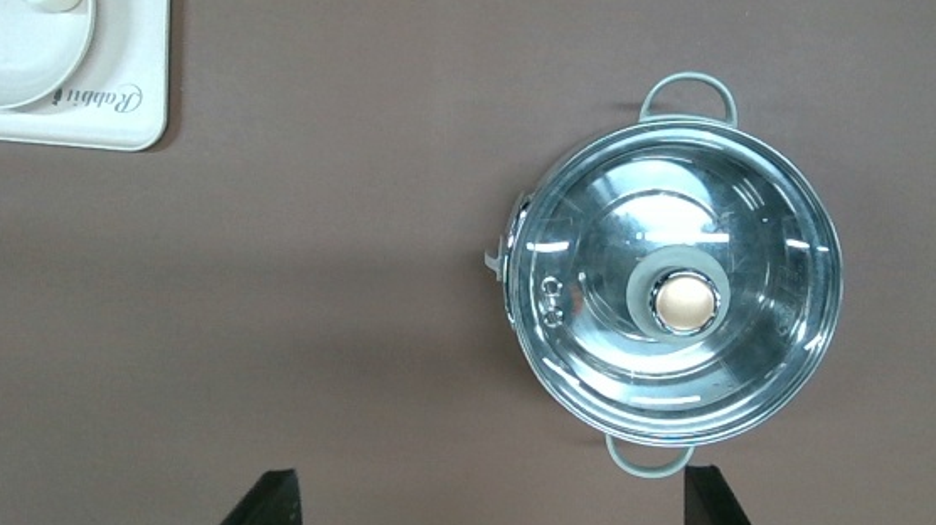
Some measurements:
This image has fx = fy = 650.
(1) Give the two-axis move, ignoring depth, that centers the gripper on the pot at (x=669, y=265). (Unit: centimetres)
Solution: right by 10.2 / up by 1.2
(2) With 15 cm more along my pointing direction, would I still be short of the pot at (x=669, y=265)? (yes/no)
Solution: yes
